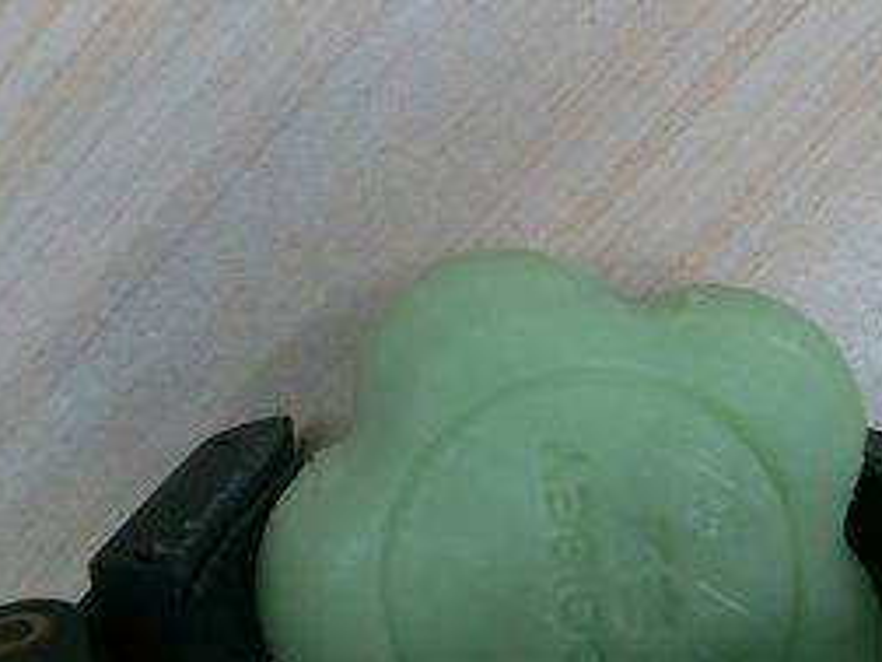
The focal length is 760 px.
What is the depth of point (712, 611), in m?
0.062
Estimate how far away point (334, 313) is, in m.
0.104
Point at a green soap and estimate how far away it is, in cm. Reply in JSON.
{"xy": [568, 597], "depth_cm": 6.2}
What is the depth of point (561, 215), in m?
0.103
